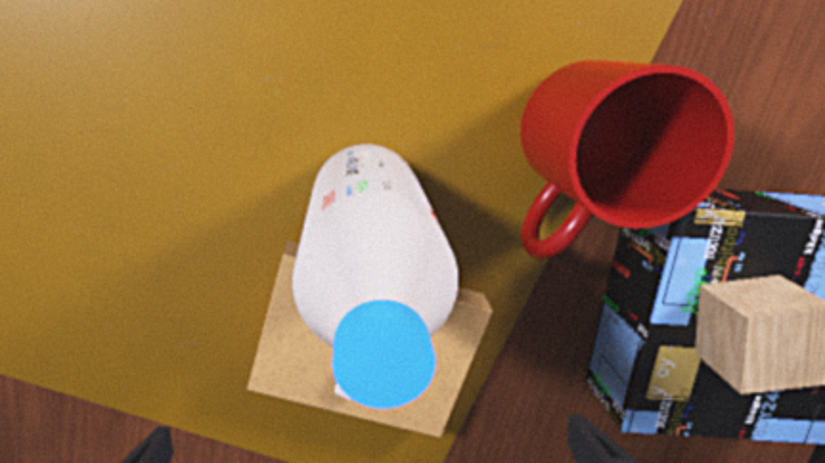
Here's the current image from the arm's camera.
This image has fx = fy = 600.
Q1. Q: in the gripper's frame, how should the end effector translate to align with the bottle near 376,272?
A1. right 0.004 metres, then up 0.017 metres

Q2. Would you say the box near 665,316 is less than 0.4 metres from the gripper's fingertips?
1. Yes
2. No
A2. 1. Yes

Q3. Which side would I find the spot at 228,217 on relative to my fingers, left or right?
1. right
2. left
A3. 2. left

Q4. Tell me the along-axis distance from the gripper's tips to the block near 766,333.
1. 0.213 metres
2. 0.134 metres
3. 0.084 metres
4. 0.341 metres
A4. 2. 0.134 metres

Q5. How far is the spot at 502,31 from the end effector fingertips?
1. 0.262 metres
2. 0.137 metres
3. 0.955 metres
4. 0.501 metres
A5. 1. 0.262 metres

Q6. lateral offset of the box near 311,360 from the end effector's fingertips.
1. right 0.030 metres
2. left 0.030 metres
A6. 2. left 0.030 metres

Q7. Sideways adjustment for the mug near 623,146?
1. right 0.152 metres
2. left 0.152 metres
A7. 1. right 0.152 metres

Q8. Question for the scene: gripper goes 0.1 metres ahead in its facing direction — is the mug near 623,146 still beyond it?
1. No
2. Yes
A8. 2. Yes

